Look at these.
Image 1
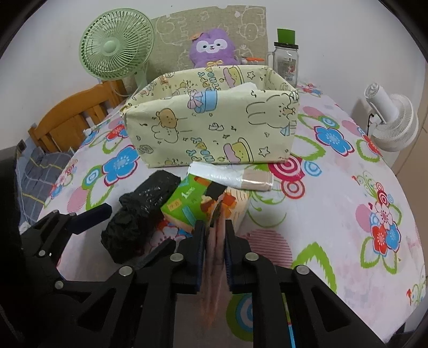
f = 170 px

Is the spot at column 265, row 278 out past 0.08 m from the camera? nope
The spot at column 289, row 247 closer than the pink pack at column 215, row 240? nope
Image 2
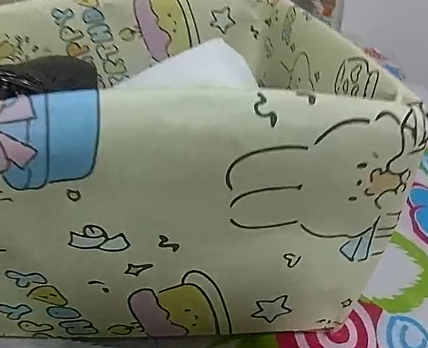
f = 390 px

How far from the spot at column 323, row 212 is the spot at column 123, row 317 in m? approximately 0.07 m
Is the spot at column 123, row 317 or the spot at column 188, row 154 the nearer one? the spot at column 188, row 154
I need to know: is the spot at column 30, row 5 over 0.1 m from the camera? yep
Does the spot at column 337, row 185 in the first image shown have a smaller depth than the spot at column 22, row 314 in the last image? nope
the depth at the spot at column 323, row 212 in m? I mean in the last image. approximately 0.10 m
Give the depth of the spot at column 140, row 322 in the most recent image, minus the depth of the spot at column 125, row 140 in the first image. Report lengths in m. -0.18 m
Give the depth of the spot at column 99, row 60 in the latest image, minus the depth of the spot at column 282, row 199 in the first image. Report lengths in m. 0.04 m
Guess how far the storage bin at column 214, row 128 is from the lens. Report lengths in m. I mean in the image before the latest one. approximately 0.16 m
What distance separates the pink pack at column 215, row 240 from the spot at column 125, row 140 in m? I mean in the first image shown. approximately 0.29 m
